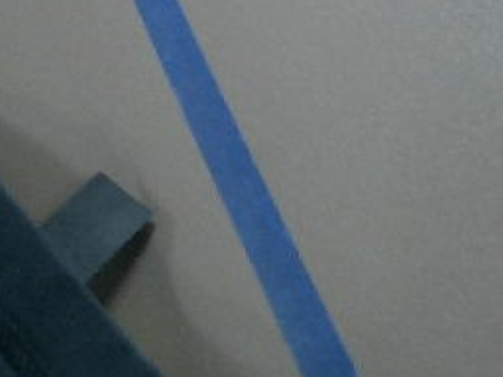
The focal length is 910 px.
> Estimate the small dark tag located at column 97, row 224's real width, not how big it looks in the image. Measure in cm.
Around 2.1 centimetres, I'd say.
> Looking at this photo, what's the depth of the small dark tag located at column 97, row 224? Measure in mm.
It's about 199 millimetres away.
